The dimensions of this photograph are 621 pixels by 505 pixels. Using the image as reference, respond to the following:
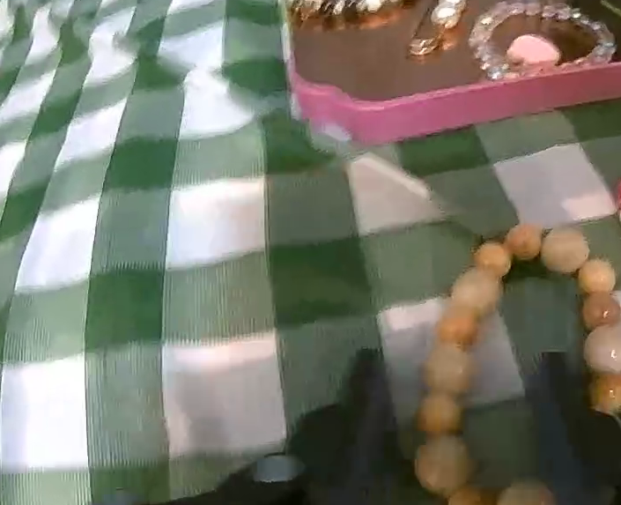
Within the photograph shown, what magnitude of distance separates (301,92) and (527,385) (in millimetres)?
119

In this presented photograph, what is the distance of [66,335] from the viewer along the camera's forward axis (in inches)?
6.08

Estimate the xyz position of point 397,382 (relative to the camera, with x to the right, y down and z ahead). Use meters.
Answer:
(0.020, 0.032, 0.129)

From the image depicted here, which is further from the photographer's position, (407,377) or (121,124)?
(121,124)

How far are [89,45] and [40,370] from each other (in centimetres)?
18.3

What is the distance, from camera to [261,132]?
0.188 m

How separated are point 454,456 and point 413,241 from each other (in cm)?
6.4

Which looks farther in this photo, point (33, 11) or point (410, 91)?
point (33, 11)

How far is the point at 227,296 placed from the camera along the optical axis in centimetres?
15.2

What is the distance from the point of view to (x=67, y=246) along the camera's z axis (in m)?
0.175

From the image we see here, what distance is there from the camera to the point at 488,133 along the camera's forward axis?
0.171 meters

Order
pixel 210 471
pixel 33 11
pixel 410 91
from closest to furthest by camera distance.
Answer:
pixel 210 471 → pixel 410 91 → pixel 33 11

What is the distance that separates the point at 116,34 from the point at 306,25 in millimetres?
106

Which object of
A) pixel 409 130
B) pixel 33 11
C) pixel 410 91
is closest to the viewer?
pixel 409 130

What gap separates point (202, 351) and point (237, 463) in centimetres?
3.2

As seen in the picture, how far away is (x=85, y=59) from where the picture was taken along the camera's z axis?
253mm

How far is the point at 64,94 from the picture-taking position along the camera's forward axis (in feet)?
0.785

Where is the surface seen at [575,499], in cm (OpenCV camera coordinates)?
(3.7, 3.8, 6.8)

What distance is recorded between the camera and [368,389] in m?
0.101

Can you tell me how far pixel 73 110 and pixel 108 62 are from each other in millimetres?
33

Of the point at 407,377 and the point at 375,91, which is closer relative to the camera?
the point at 407,377

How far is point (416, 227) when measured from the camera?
154 mm

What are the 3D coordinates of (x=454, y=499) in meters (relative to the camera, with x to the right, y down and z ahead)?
(0.028, 0.054, 0.106)
